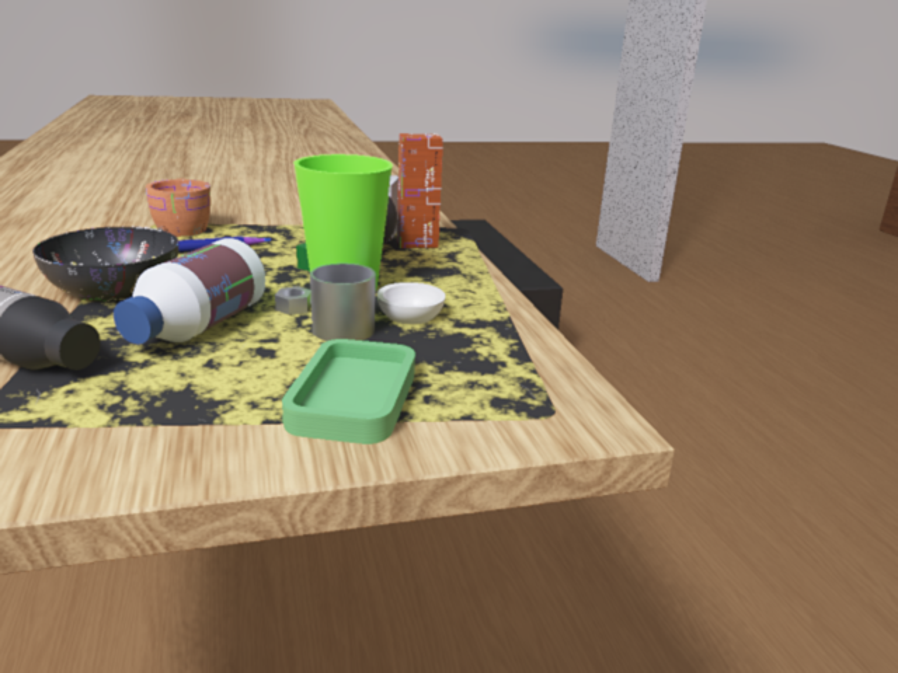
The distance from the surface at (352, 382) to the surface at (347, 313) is 7 cm.
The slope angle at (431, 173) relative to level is 90°.
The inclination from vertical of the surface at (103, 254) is 35°.
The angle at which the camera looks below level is 24°.
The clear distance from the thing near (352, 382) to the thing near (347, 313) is 3 cm.
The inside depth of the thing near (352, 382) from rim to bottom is 1 cm.
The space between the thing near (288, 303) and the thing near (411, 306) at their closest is 5 cm.
